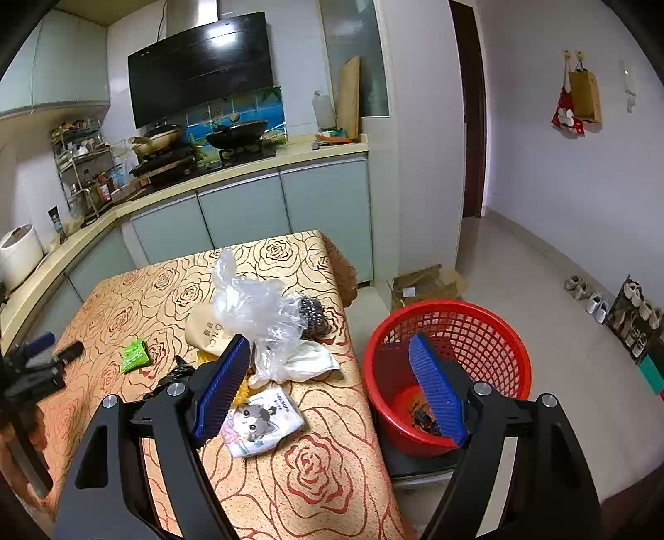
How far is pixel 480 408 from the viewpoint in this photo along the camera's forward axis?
6.3 centimetres

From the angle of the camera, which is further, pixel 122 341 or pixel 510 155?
pixel 510 155

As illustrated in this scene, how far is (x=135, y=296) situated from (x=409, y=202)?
2.981ft

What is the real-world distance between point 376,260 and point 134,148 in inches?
54.95

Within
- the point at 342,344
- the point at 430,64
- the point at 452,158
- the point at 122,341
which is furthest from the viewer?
the point at 452,158

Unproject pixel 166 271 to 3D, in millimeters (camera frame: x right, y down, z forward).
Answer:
(-374, -4, 499)

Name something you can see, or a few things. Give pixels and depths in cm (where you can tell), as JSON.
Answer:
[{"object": "cartoon-cat tissue pack", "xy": [261, 422], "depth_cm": 19.3}, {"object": "clear plastic bag", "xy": [253, 308]}, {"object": "bench", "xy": [323, 465], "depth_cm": 17.6}, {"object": "tan paper cup", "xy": [207, 332], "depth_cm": 25.7}]

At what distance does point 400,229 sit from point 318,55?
1.21 m

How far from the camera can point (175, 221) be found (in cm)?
96.0

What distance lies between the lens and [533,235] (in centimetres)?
155.0

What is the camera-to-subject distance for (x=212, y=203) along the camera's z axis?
0.97 meters

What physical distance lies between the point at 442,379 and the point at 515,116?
2.24m

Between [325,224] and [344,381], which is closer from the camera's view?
[344,381]

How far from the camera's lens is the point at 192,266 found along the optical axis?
49.7cm

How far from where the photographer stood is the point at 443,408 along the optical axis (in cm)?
7.5

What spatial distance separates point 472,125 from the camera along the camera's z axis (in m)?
1.61

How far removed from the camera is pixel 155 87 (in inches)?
35.04

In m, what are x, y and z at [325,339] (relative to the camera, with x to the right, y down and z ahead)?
(-0.006, 0.080, 0.302)
